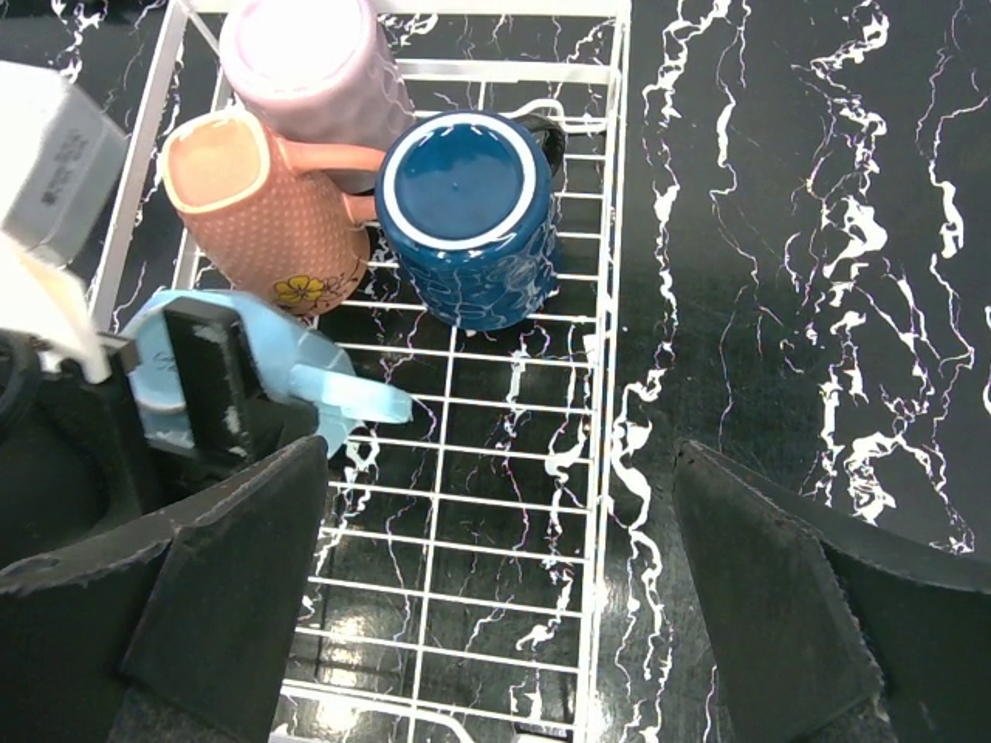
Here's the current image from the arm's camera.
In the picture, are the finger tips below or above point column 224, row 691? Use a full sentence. In the picture, the finger tips are above point column 224, row 691.
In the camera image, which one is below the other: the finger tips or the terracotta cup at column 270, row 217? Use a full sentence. In the camera image, the finger tips are below the terracotta cup at column 270, row 217.
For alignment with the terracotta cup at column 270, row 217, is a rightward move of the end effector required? No.
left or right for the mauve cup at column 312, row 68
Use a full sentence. With the gripper as reference, the mauve cup at column 312, row 68 sits to the left.
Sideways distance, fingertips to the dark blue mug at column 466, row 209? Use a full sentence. The arm's lateral step to align the jaws with the dark blue mug at column 466, row 209 is 1.3 centimeters left.
